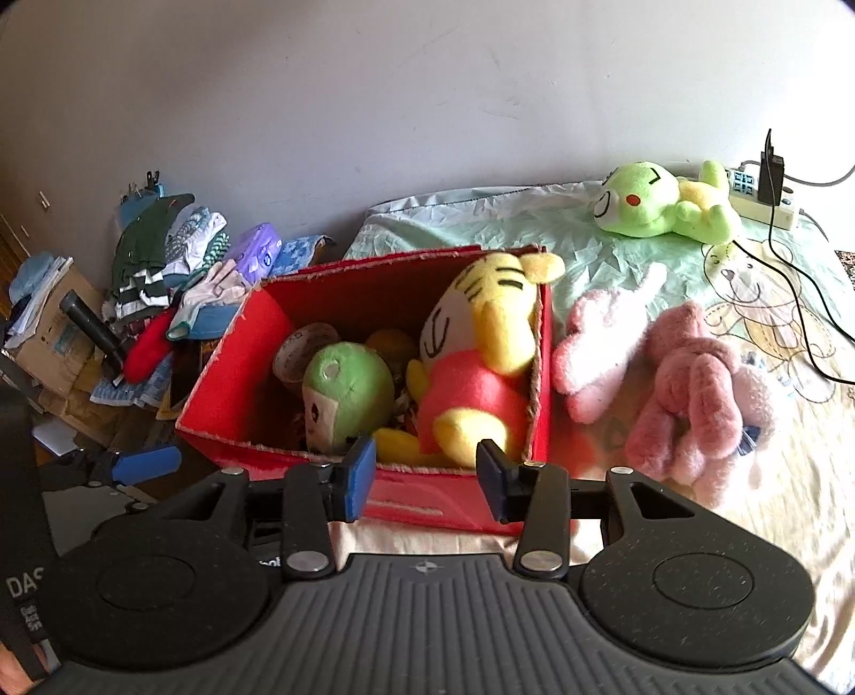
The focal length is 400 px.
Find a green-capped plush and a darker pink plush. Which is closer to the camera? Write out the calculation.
Green-capped plush: pixel (342, 385), depth ≈ 29.0 cm
Darker pink plush: pixel (700, 396), depth ≈ 22.3 cm
Compare the depths: 22.3 < 29.0
Closer to the camera: darker pink plush
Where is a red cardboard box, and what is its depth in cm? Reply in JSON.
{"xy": [225, 375], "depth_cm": 34.9}
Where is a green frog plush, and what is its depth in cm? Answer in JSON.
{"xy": [658, 201], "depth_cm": 39.0}
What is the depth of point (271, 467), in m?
0.258
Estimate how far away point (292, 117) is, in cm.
61.9
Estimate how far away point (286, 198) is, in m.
0.774
